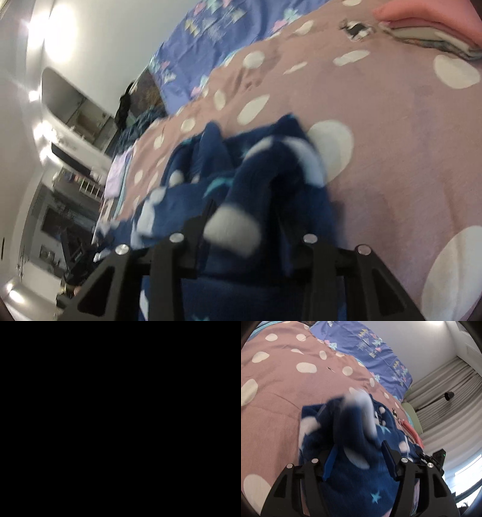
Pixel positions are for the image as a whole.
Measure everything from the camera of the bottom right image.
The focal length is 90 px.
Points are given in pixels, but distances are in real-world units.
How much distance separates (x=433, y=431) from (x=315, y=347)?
1587 mm

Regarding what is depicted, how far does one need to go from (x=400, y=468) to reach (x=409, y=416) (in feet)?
3.678

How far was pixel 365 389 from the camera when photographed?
21.83 inches

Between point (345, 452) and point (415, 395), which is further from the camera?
point (415, 395)

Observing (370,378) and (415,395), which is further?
(415,395)

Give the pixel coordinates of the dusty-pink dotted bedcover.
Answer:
(278, 396)

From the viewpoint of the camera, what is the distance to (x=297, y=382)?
156 millimetres

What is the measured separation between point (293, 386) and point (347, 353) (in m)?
0.800

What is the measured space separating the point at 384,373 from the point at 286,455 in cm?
114.3

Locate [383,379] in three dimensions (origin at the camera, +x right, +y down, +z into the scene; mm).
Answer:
(271, -473, 1011)

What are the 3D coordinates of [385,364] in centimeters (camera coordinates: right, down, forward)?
(29.1, -64.9, 93.5)

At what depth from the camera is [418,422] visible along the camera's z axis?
1107 millimetres

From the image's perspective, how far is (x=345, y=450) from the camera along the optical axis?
10.5cm

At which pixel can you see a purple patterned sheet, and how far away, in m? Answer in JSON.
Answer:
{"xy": [369, 351], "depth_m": 0.787}

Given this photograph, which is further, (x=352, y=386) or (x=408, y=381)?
(x=408, y=381)

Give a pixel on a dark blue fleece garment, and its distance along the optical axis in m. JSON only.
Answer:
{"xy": [313, 441], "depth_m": 0.107}

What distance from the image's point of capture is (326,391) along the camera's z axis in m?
0.209

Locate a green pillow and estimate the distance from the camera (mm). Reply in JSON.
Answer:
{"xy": [412, 414], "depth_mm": 1179}

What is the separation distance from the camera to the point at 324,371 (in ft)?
0.838

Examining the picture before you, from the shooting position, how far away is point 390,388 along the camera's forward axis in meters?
1.086

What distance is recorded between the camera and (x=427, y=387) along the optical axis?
1.255 metres
